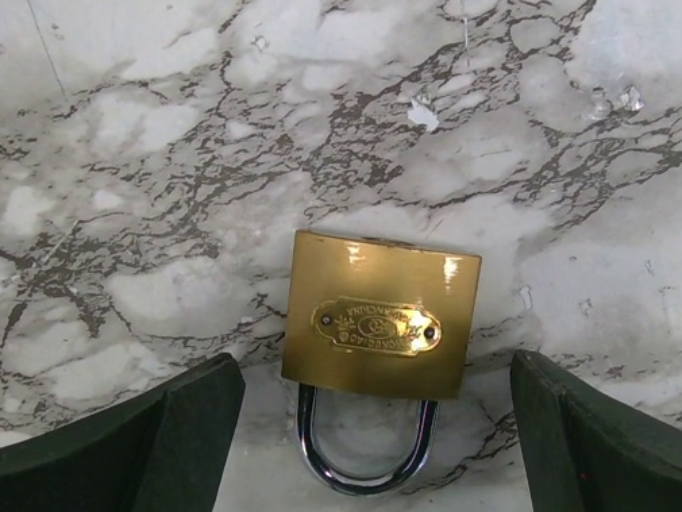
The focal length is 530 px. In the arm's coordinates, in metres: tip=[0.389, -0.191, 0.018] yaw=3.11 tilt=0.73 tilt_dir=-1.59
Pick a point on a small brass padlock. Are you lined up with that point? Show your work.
Small brass padlock: pixel (378, 310)
Spot straight below the gripper: (375, 363)
Error right in the image ≈ 0.002 m
Error up in the image ≈ 0.017 m
Image right, in the arm's axes = (cos(yaw), sin(yaw)) = (cos(3.11), sin(3.11)) = (-1.000, 0.032)
Image up, in the arm's axes = (-sin(yaw), cos(yaw)) = (-0.032, -1.000)
Move = error right * image right + error up * image up = 0.002 * (-1.000, 0.032) + 0.017 * (-0.032, -1.000) = (-0.003, -0.017) m
Target = tip + move = (0.389, -0.191) + (-0.003, -0.017) = (0.386, -0.208) m
Distance to move = sqrt((-0.003)^2 + (-0.017)^2) = 0.017 m
Lined up (within 0.02 m)? 0.017 < 0.02, so yes
